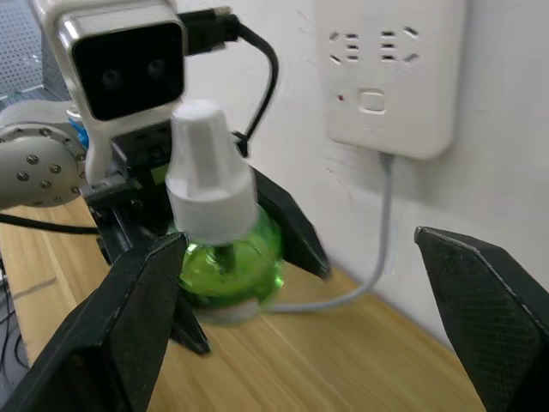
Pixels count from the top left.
Q: I'd like to know the width of the white cap at (210,184).
A: 5.5 centimetres
B: 2.7 centimetres
C: 3.8 centimetres
D: 7.9 centimetres
A: B: 2.7 centimetres
Q: Estimate the camera's range to the white cap at (210,184).
A: 10.1 centimetres
B: 14.2 centimetres
A: A: 10.1 centimetres
Q: longest dimension the white cap at (210,184)
A: 4.7 centimetres
B: 9.2 centimetres
A: A: 4.7 centimetres
